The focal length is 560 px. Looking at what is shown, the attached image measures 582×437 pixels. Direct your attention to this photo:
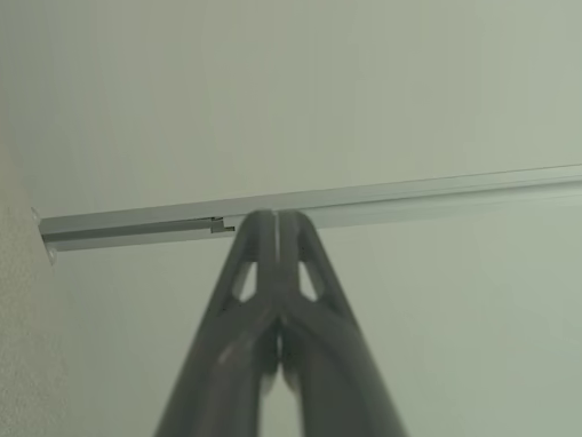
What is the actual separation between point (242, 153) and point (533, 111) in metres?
0.319

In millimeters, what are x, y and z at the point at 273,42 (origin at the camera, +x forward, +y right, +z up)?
(547, -16, 177)

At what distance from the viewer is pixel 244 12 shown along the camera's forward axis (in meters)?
0.529

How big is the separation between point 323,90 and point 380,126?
3.02 inches

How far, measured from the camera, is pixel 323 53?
55.2cm

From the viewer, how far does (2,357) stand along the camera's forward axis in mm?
348

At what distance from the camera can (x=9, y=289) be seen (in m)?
0.370

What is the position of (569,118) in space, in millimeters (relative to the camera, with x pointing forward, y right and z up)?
(600, 307, 110)

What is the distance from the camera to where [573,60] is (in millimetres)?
558

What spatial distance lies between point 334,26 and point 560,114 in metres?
0.268

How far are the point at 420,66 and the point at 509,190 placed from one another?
0.694 ft

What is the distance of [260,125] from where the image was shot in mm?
602

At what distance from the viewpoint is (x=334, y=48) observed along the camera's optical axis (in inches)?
21.64

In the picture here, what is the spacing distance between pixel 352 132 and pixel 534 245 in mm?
301

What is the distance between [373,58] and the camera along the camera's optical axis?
0.552 meters

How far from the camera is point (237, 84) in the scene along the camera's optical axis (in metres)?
0.572

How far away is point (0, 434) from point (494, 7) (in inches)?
20.73

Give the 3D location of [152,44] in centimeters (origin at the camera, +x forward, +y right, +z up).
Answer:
(54.6, -13.7, 17.5)
